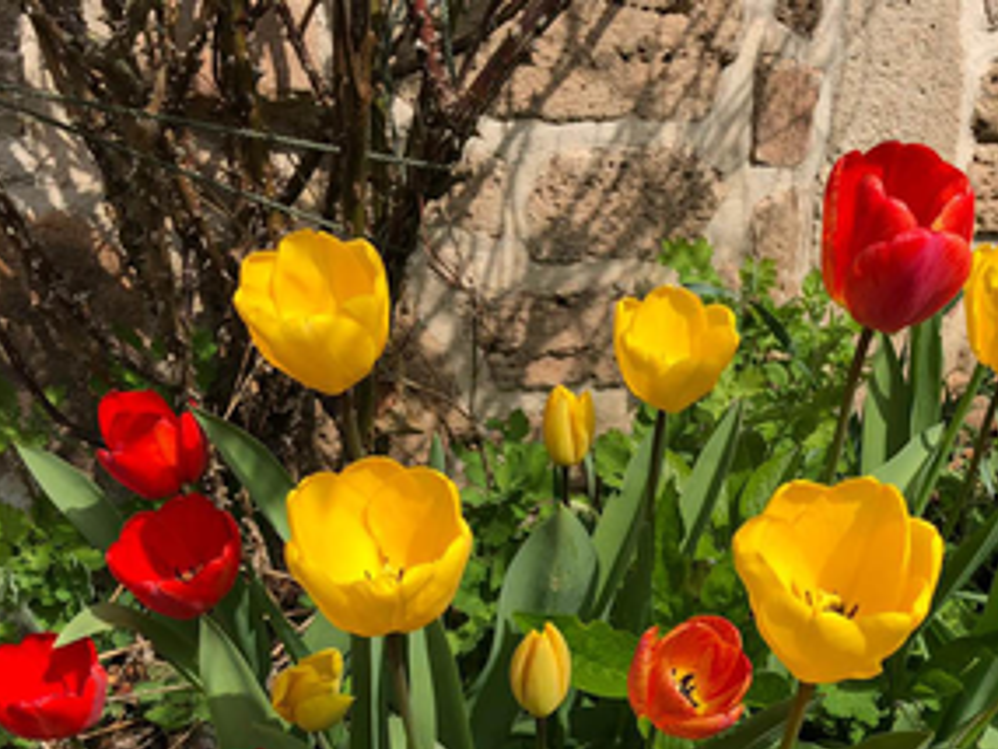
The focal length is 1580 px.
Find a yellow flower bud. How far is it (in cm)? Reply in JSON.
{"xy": [316, 309], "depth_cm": 62.7}
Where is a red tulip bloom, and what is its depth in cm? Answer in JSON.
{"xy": [894, 236], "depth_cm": 61.7}
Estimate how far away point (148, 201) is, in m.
0.97
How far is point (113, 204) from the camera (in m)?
0.98
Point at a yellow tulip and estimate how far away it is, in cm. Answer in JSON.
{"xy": [838, 575], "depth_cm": 56.3}
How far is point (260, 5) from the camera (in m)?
0.94
